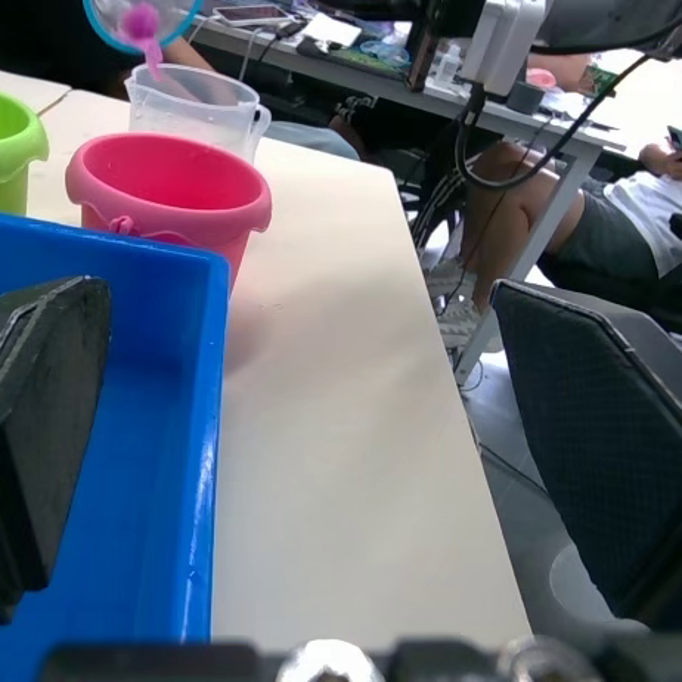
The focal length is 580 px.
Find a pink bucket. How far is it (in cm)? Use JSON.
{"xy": [151, 186], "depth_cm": 37.7}
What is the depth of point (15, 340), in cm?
6.7
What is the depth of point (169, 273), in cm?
29.1
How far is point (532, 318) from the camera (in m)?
0.086
